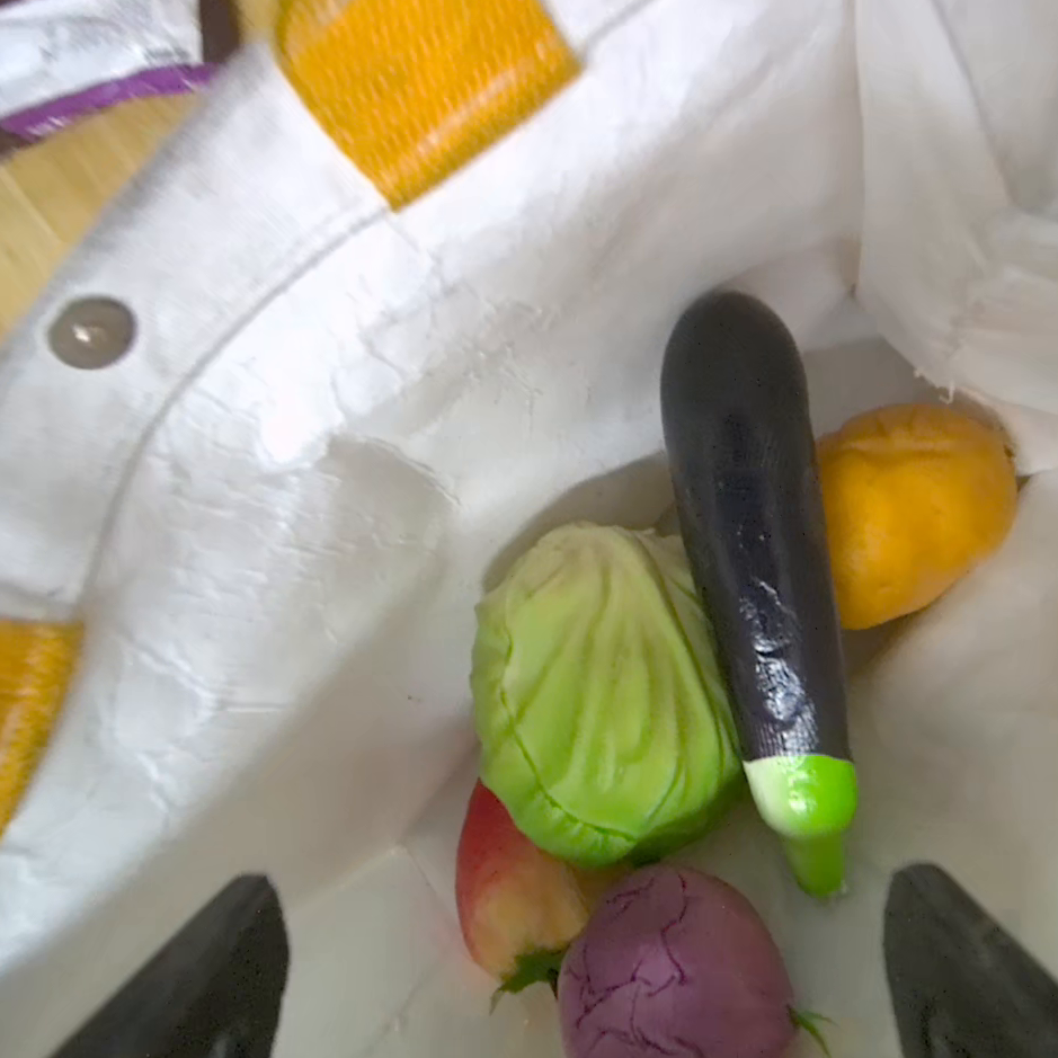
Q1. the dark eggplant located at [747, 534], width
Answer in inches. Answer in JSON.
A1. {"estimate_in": 1.4}

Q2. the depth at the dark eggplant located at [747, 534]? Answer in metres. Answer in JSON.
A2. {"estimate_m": 0.206}

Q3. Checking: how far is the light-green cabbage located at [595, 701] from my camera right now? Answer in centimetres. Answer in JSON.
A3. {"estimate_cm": 20.4}

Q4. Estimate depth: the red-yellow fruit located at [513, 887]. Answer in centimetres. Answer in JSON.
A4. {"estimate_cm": 24.3}

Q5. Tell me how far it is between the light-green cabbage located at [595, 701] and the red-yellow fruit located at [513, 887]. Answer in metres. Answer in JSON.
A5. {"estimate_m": 0.082}

